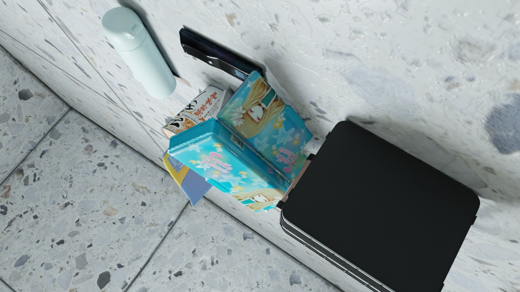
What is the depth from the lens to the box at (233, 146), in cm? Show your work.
Edges: (210, 184), (291, 107)
True span across the view ≈ 17.6 cm
Span in pixels = √((291 − 210)² + (184 − 107)²) = 112 px
Focal length ≈ 370 px
Depth = focal length × true span ÷ span in pixels = 370 × 17.6 ÷ 112 = 58.1 cm
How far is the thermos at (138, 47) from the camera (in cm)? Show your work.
Edges: (110, 9), (169, 96)
True span across the view ≈ 19.8 cm
Span in pixels = √((169 − 110)² + (96 − 9)²) = 105 px
Depth = focal length × true span ÷ span in pixels = 370 × 19.8 ÷ 105 = 69.8 cm
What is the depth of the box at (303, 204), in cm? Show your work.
Edges: (312, 161), (310, 249)
True span across the view ≈ 20.2 cm
Span in pixels = √((312 − 310)² + (249 − 161)²) = 88 px
Depth = focal length × true span ÷ span in pixels = 370 × 20.2 ÷ 88 = 84.9 cm
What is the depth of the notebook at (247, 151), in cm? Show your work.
Edges: (217, 116), (280, 198)
True span across the view ≈ 19.6 cm
Span in pixels = √((280 − 217)² + (198 − 116)²) = 103 px
Depth = focal length × true span ÷ span in pixels = 370 × 19.6 ÷ 103 = 70.4 cm
